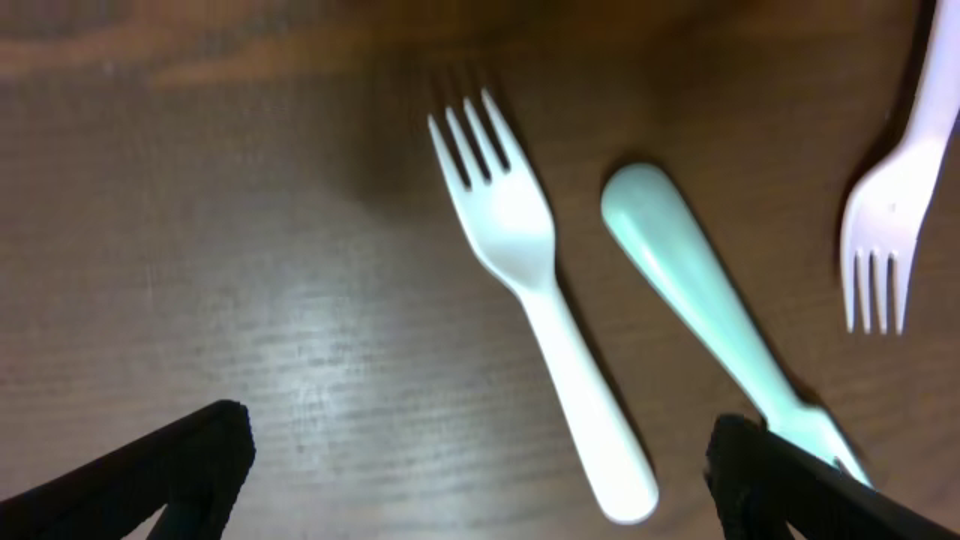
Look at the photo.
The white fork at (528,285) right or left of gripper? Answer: Right
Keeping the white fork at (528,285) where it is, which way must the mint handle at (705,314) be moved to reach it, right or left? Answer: Left
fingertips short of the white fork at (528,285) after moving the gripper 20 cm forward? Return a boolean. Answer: False
